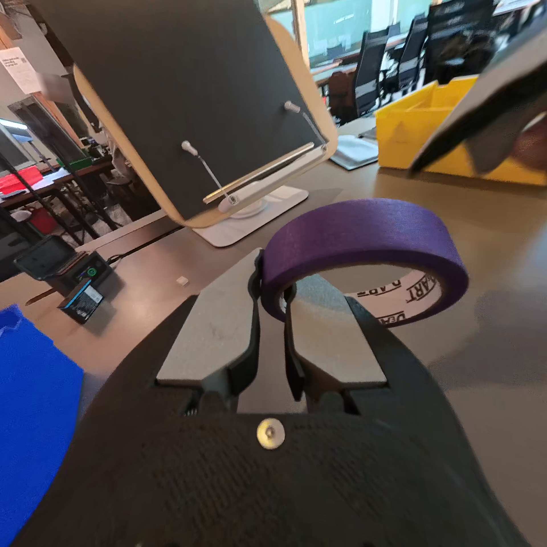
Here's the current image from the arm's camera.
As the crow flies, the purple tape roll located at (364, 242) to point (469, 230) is 30.7 cm.
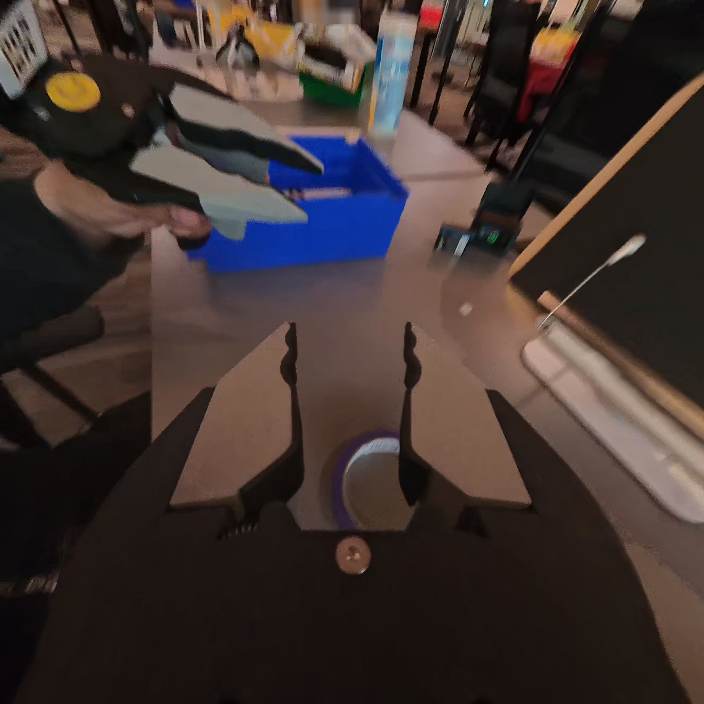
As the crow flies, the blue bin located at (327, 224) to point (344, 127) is 63.4 cm.
